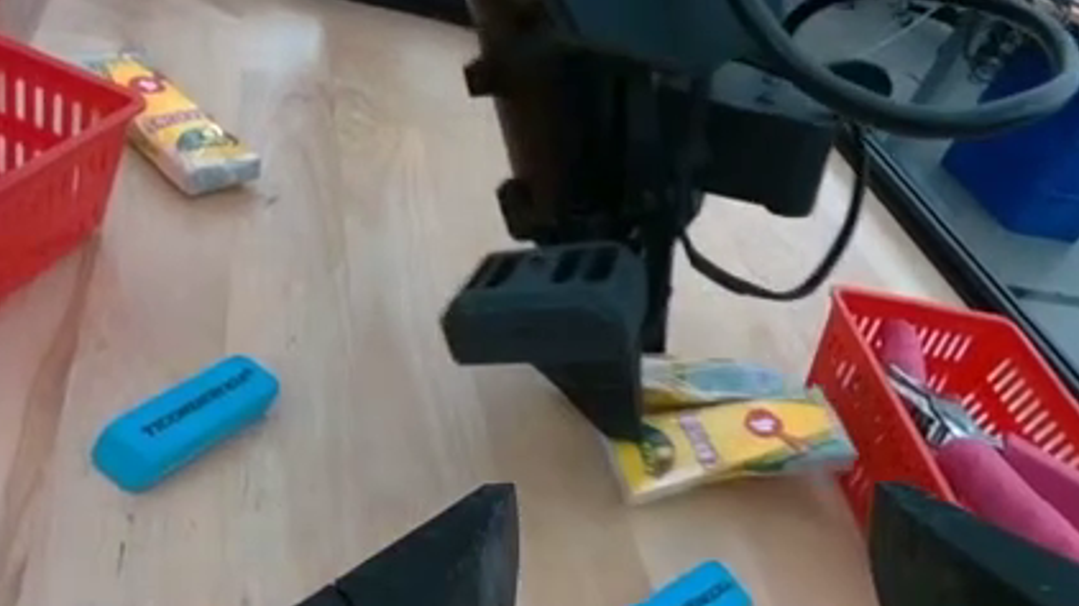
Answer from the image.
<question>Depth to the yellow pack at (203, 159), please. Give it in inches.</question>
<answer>around 14.0in</answer>
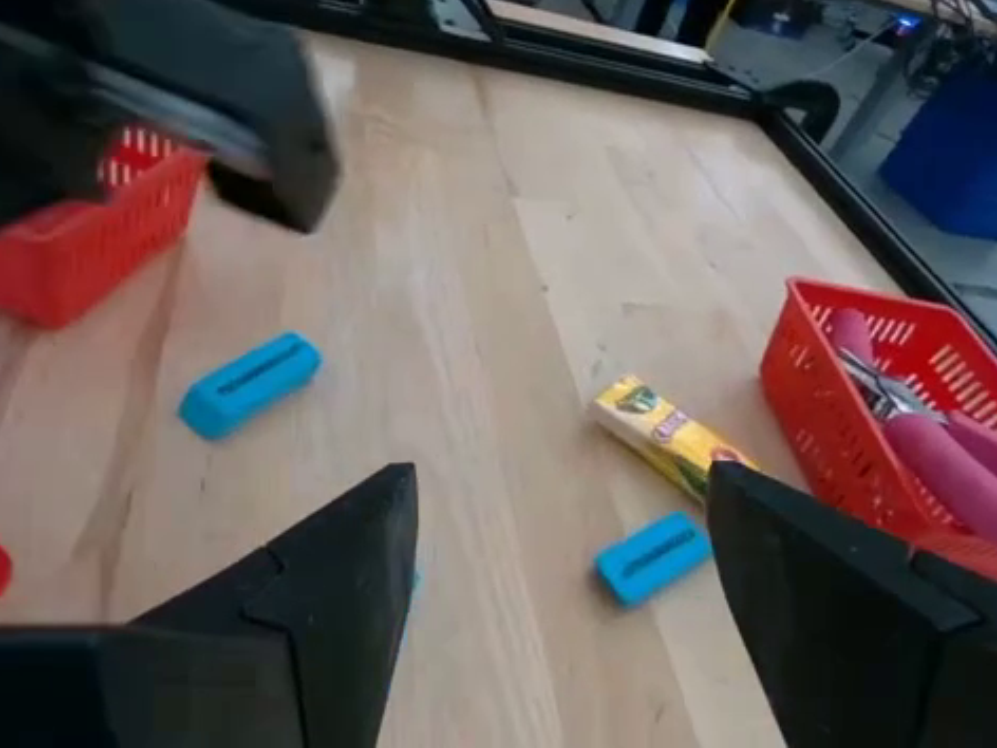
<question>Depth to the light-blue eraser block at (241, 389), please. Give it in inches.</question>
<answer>around 10.6in</answer>
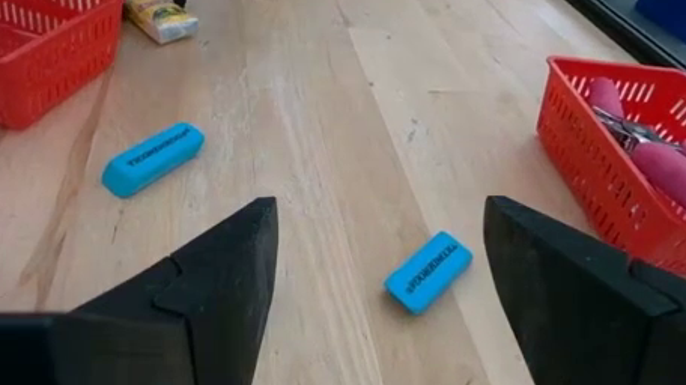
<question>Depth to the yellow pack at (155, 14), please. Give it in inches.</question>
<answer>around 14.9in</answer>
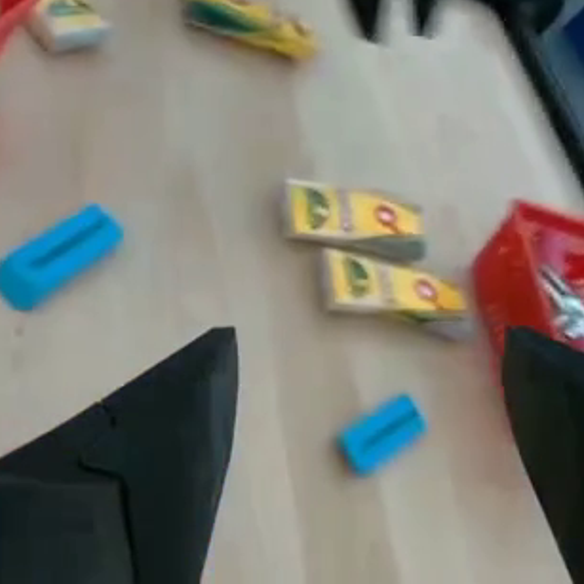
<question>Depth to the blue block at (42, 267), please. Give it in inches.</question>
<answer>around 10.3in</answer>
